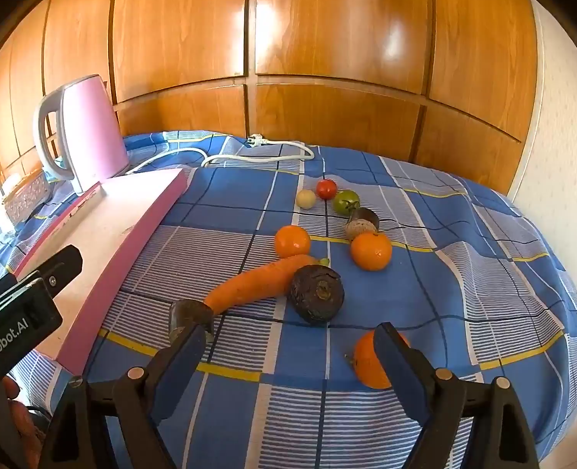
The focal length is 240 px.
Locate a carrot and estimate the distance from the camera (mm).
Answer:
(255, 283), 170 mm

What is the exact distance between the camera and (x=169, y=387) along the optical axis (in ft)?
0.21

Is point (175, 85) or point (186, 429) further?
point (175, 85)

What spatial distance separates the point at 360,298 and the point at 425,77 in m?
0.51

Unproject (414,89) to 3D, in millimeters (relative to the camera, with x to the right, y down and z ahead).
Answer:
(275, -329, 397)

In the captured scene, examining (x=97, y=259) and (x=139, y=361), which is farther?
(x=97, y=259)

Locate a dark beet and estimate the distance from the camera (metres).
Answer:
[316, 294], 0.159 metres

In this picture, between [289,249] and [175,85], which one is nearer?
[289,249]

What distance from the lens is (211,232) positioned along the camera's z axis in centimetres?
25.2

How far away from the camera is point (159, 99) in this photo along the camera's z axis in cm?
44.8

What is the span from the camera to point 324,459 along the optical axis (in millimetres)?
86

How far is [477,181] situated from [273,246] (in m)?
0.62

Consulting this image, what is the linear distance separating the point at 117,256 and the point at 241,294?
121mm

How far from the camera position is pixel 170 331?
0.13 metres

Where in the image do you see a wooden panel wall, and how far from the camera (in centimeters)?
(332, 65), 39.5 centimeters

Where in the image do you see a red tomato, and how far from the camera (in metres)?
(326, 189), 0.315 metres

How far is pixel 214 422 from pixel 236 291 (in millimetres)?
94

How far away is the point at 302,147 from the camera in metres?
0.43

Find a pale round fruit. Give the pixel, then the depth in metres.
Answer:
(305, 198), 0.294 metres

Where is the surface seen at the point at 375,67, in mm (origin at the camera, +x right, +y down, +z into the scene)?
(180, -359, 383)

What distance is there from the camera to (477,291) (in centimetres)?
19.0

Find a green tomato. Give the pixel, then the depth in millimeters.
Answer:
[346, 202], 278 millimeters

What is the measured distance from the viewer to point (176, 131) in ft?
1.58
